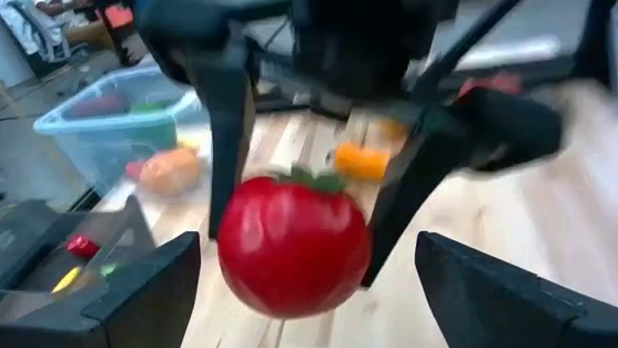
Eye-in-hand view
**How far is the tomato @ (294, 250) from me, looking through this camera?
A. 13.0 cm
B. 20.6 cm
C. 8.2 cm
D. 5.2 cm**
A

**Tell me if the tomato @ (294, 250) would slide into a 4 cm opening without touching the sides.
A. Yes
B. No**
B

